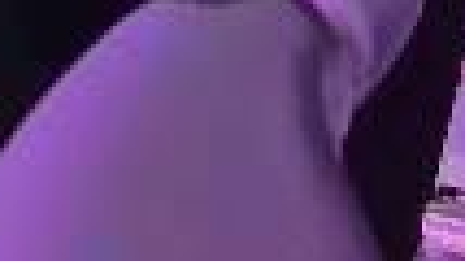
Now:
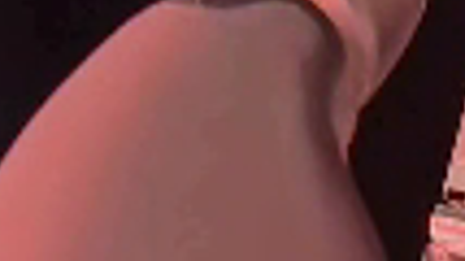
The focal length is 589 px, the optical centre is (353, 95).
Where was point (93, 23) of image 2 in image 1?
out of view
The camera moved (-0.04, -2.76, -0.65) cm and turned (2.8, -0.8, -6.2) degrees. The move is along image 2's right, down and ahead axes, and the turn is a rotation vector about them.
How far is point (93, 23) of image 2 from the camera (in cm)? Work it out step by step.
Match in image 1: out of view, so can't triangulate
Depth ≈ 66.1 cm
